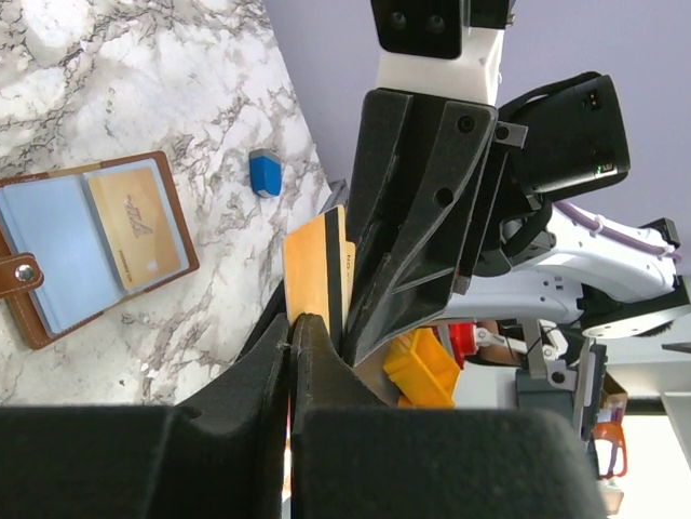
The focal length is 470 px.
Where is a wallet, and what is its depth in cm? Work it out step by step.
Location: (82, 231)
Opposite edges: (54, 171), (97, 316)
Apparent size = √((97 − 54)² + (316 − 171)²) = 151 px
True size ≈ 10.3 cm
Depth = focal length × true size / apparent size = 470 × 10.3 / 151 = 32.1 cm
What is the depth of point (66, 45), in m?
0.34
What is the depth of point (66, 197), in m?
0.31
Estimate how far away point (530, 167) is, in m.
0.29
